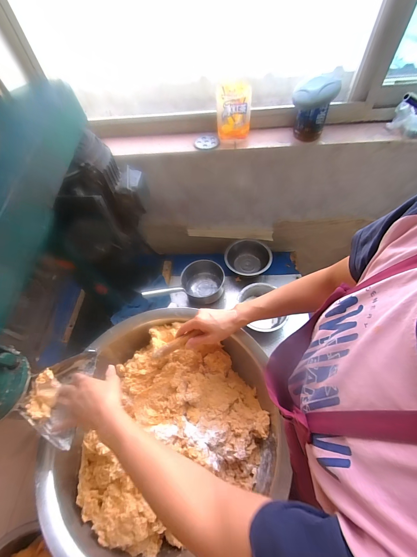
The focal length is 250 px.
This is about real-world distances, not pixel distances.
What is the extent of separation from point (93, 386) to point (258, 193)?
760 millimetres

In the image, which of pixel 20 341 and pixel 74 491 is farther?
pixel 20 341

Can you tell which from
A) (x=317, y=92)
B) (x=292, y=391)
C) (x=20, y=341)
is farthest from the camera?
(x=20, y=341)

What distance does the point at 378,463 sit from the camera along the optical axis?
172 millimetres

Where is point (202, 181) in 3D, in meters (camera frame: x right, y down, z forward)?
(-0.020, -0.317, 0.818)

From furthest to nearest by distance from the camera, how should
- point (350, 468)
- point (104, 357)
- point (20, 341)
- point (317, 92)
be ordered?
point (20, 341)
point (317, 92)
point (104, 357)
point (350, 468)

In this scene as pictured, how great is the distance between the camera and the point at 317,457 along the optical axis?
0.766 ft

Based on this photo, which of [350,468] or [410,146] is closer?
[350,468]

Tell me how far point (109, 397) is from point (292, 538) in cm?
31.6

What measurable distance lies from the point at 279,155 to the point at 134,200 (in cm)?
45.4

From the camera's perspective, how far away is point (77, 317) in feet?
2.938

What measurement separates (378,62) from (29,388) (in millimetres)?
1149

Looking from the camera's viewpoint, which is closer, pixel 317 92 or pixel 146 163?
pixel 317 92

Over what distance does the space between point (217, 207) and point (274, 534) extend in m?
0.861

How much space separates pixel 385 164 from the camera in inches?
31.31

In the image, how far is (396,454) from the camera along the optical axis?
0.535 ft

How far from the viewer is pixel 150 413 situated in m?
0.512

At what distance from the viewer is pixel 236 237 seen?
40.73 inches

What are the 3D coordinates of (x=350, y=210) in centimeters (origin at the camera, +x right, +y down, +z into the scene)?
(54.3, -25.9, 95.5)

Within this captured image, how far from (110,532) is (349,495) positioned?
0.434m

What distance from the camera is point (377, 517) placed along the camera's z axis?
0.159m

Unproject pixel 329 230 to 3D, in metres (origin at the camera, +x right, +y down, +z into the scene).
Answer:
(0.517, -0.202, 1.062)

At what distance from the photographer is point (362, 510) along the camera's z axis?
169 mm
